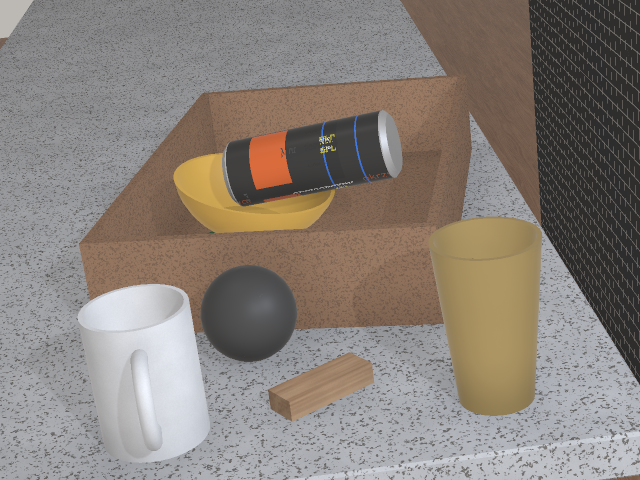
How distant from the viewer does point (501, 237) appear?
811 millimetres

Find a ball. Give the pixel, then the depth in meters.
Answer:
[248,313], 0.868 meters

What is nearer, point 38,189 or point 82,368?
point 82,368

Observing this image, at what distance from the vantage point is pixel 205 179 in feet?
3.479

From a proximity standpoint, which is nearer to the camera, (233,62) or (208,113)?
(208,113)

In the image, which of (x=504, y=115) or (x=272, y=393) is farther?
(x=504, y=115)

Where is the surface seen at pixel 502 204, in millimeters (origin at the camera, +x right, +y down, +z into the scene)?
(157, -31, 1125)

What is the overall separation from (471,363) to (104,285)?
0.303m

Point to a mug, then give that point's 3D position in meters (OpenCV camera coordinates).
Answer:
(145, 372), at (-0.100, 0.076, 0.749)

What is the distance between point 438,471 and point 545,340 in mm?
161

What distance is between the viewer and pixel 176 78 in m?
1.657

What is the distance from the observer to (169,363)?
30.75 inches

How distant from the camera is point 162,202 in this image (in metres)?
1.121

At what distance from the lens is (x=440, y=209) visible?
3.049 ft

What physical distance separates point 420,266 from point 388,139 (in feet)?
0.403

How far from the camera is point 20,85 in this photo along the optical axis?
1719mm

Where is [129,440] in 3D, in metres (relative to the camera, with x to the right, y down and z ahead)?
(-0.116, 0.122, 0.795)

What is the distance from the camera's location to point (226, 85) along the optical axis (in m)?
1.597

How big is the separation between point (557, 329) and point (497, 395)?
122mm
